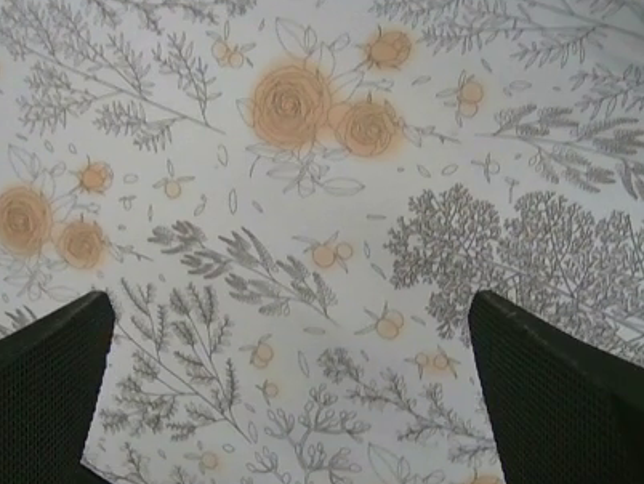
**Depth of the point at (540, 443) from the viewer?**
About 10.9 cm

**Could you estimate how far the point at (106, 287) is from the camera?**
About 34.8 cm

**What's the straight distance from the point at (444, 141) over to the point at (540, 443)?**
About 21.2 cm

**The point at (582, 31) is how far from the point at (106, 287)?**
About 27.4 cm

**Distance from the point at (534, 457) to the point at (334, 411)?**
About 22.1 cm

